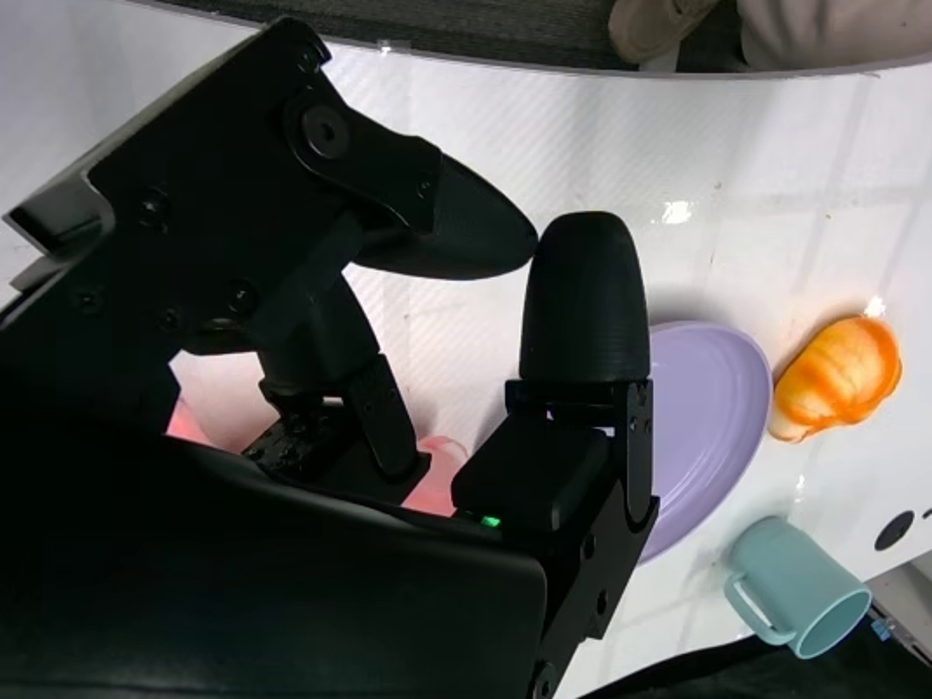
Along its longest axis, the pumpkin plush at (837, 377) measures 4.2 inches.
The estimated depth of the pumpkin plush at (837, 377) from the camera is 17.9 inches.
In this image, the depth of the plate at (706, 412) is roughly 18.0 inches.
